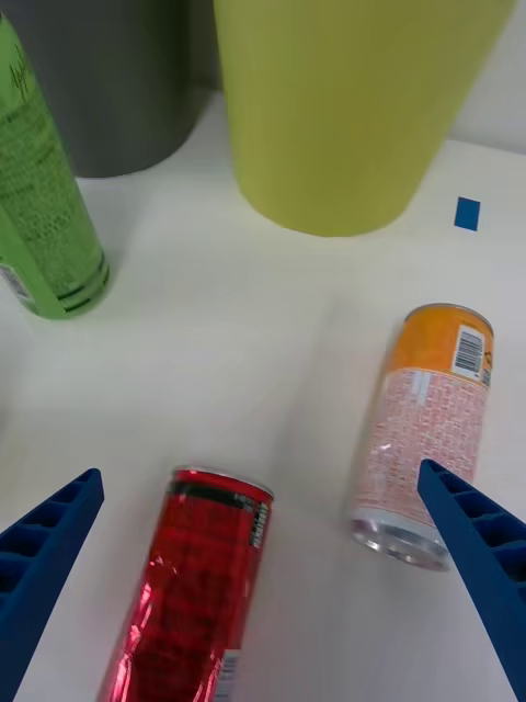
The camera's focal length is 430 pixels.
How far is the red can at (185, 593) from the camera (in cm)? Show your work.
Physical size ≈ 4.6 cm
Opposite edges: (139, 583), (249, 608)
Size in the image = √((249 − 139)² + (608 − 583)²) = 113 px
Depth = focal length × physical size / size in the image = 430 × 4.6 / 113 = 17.5 cm
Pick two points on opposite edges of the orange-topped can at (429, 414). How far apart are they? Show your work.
Physical size ≈ 13.7 cm
Opposite edges: (389, 555), (460, 307)
Size in the image = √((460 − 389)² + (555 − 307)²) = 258 px
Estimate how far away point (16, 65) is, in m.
0.175
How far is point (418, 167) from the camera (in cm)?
30.5
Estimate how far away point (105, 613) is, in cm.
20.5
